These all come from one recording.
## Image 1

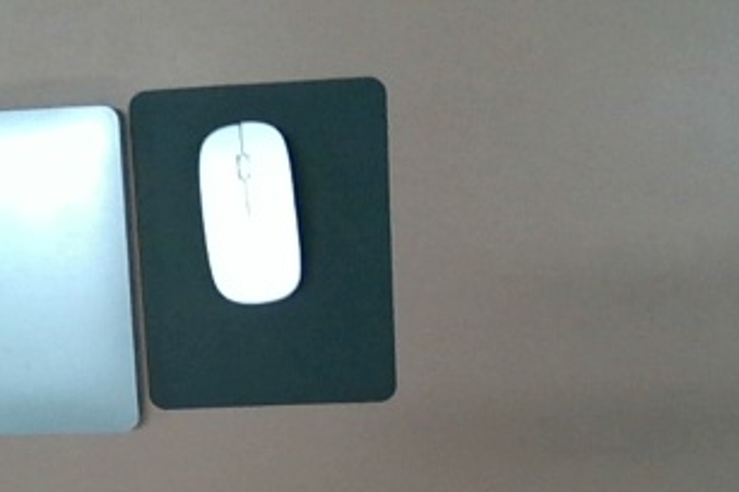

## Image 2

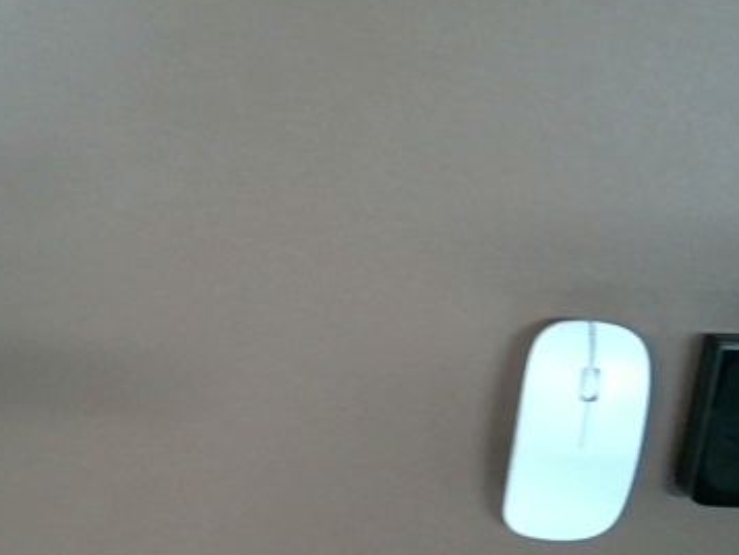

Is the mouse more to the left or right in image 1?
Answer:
left
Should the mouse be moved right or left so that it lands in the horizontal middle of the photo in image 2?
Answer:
left
